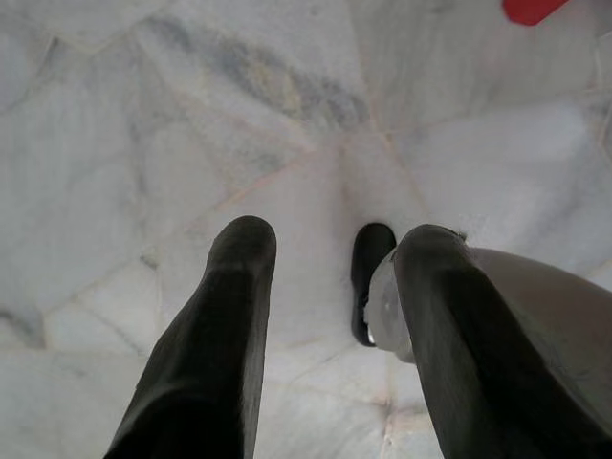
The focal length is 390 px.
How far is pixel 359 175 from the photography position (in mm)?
630

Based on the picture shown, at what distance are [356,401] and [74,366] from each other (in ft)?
1.579

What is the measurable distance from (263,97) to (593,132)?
1.776 feet

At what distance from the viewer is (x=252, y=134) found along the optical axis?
2.066 ft

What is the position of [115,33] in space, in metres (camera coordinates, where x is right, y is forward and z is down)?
(-0.314, 0.628, -0.320)

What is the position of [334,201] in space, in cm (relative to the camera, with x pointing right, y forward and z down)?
(4.3, 63.2, -4.7)

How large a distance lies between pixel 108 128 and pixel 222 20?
257 mm

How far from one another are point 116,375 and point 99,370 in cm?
2.9

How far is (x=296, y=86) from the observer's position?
2.053ft

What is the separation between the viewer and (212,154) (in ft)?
2.076

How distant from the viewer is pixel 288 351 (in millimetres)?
646

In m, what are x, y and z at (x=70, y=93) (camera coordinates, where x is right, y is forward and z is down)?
(-0.391, 0.635, -0.226)

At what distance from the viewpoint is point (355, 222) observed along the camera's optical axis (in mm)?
633

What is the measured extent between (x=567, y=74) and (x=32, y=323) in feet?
3.208

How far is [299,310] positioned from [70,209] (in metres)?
0.418

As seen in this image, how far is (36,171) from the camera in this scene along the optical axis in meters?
0.643

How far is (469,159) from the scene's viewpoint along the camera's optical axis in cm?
62.8

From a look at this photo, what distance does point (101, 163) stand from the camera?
0.640 m
